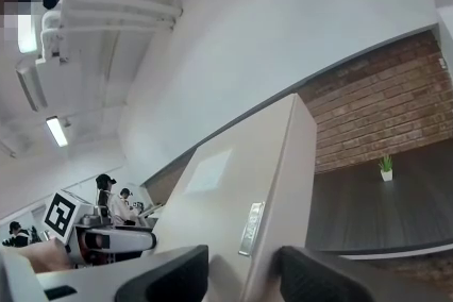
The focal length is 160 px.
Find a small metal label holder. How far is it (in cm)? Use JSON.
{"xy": [251, 227], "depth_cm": 9.9}
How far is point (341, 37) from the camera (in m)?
0.672
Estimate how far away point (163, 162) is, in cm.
251.1
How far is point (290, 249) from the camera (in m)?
0.087
